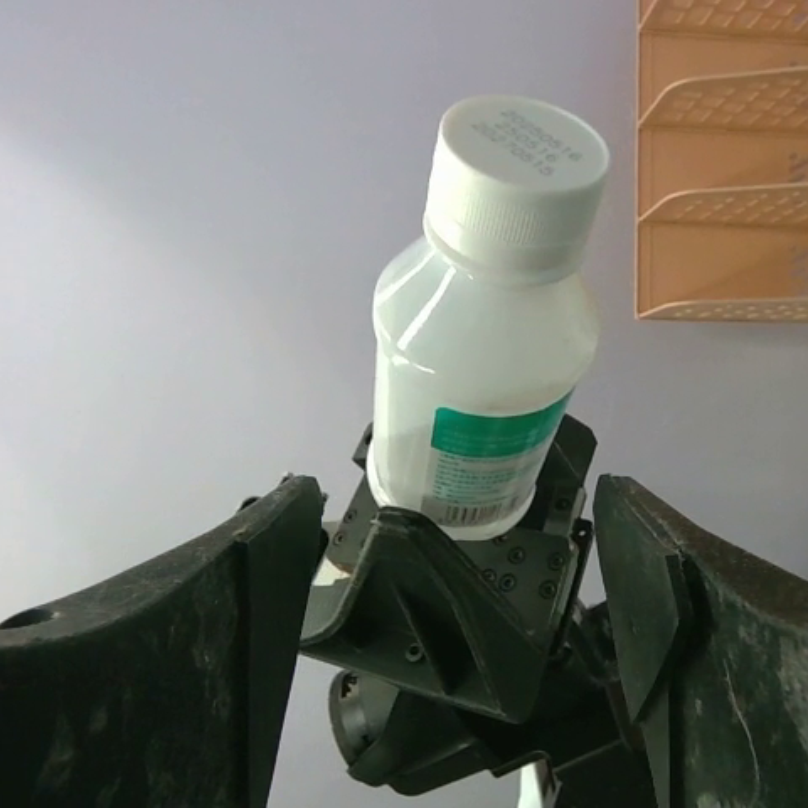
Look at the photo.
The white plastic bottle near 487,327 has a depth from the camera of 11.8 centimeters.
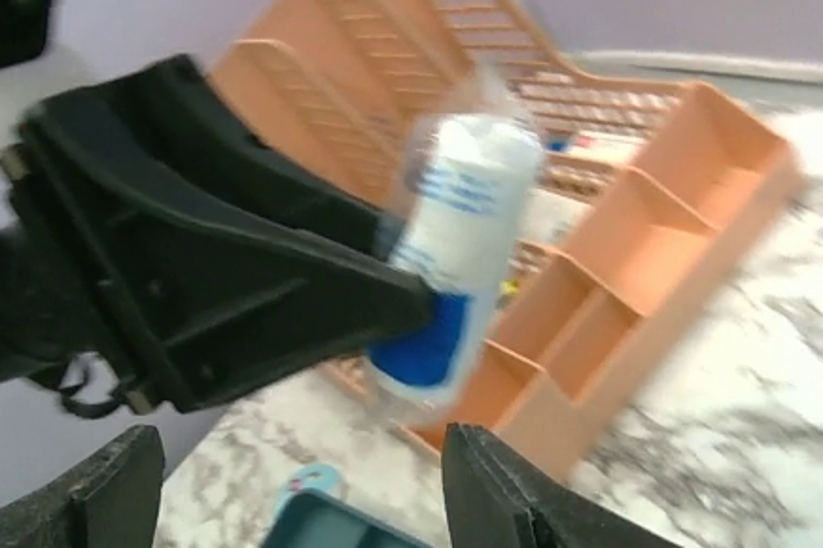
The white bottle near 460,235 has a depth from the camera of 18.3 centimeters.
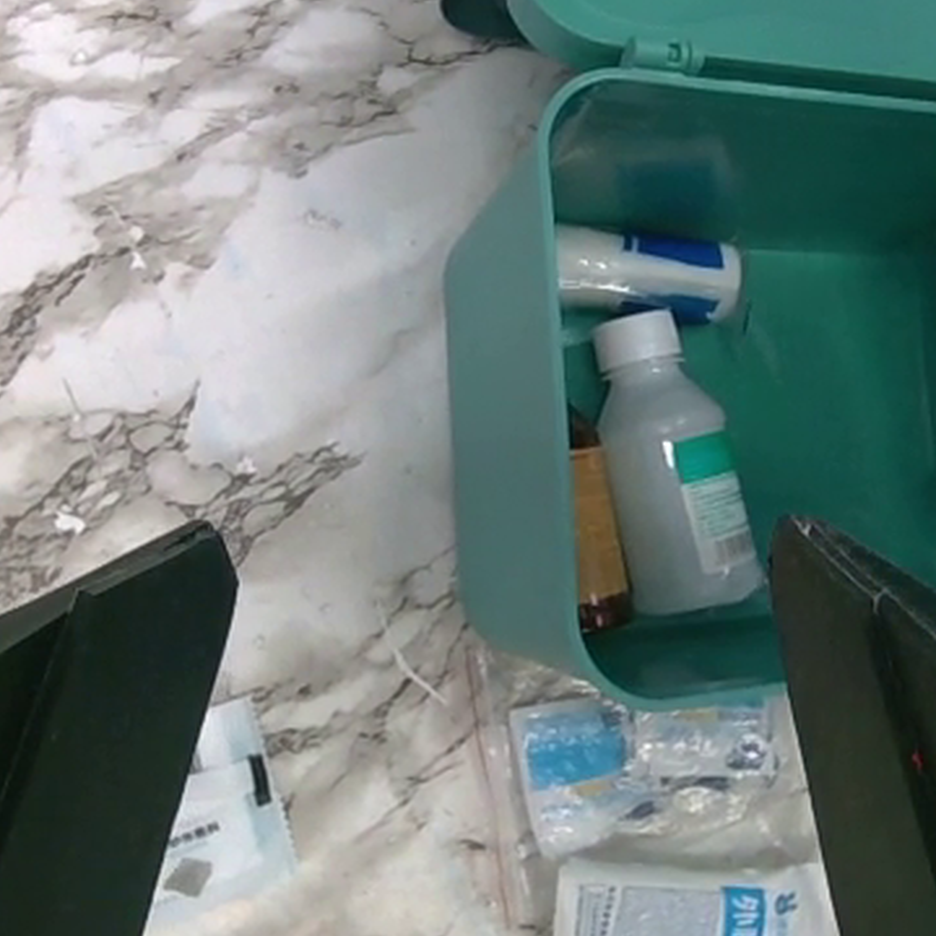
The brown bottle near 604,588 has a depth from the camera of 31.9 centimeters.
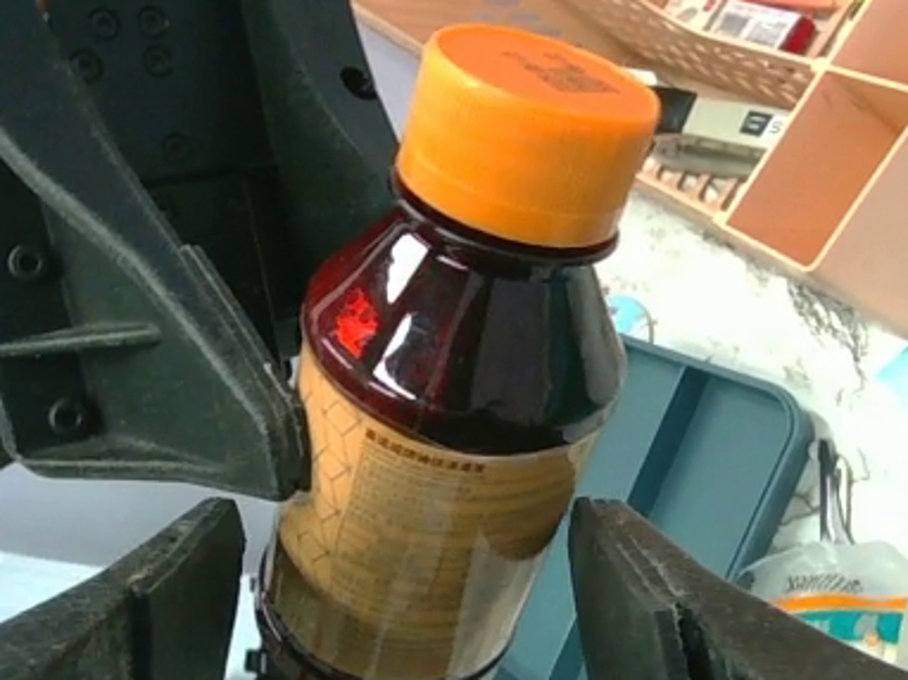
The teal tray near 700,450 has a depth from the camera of 50.7 centimeters.
